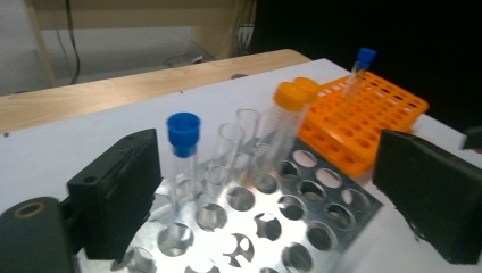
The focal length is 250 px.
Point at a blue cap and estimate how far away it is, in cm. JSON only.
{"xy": [183, 122], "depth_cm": 12.2}
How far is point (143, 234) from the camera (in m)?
0.13
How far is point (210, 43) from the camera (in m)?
2.03
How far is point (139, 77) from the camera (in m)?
0.41
